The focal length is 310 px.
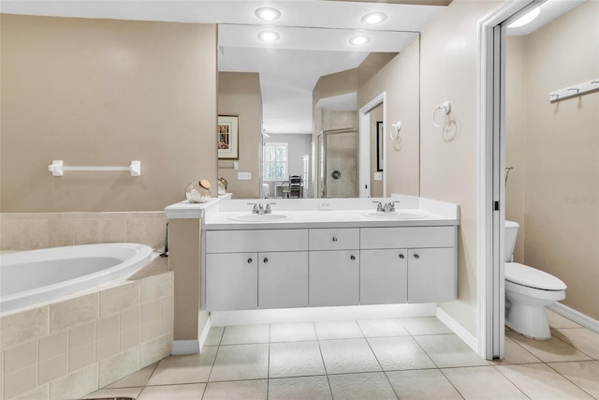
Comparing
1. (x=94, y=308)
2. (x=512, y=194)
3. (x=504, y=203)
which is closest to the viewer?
(x=94, y=308)

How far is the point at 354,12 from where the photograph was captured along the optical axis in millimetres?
2160

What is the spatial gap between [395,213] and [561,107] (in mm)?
1531

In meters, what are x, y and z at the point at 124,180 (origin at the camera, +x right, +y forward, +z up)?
(-1.33, 2.32, 0.15)

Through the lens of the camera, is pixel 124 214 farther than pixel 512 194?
No

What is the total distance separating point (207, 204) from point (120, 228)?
0.81m

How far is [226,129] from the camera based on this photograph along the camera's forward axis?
2.39 metres

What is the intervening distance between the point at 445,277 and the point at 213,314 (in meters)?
1.64

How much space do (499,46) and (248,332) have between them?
2375 mm

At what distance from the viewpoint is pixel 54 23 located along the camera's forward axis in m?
2.23

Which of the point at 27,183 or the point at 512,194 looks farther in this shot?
the point at 512,194

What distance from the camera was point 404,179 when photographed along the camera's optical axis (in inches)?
101

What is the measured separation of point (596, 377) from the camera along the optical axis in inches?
64.3

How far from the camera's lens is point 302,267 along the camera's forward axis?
76.9 inches

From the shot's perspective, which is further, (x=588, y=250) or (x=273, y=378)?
(x=588, y=250)

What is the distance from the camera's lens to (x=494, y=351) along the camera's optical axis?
1.80 metres

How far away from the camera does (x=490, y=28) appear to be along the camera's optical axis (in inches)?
68.4

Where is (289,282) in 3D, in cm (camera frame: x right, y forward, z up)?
(-6, 195, -52)

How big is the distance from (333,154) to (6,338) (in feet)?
6.96

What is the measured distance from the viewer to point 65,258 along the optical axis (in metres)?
2.06

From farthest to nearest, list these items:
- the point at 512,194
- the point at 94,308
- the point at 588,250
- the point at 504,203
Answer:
the point at 512,194 > the point at 588,250 > the point at 504,203 > the point at 94,308

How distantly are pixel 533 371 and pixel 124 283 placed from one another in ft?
7.45

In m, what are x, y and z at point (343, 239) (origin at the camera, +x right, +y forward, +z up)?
(0.29, 1.98, -0.26)
